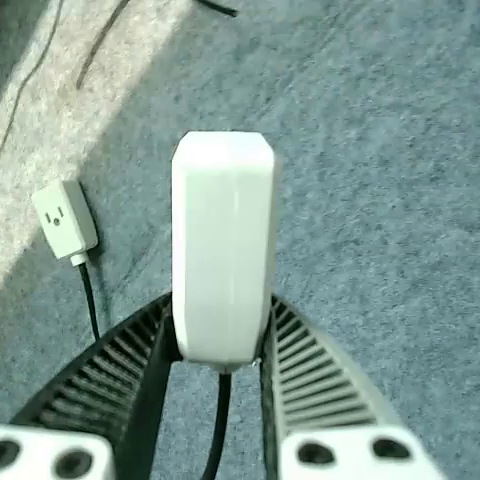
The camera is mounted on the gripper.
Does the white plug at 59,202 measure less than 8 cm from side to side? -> Yes
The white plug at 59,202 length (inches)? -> Roughly 2.2 in.
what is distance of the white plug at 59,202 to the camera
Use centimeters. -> I'd estimate 30.2 cm.
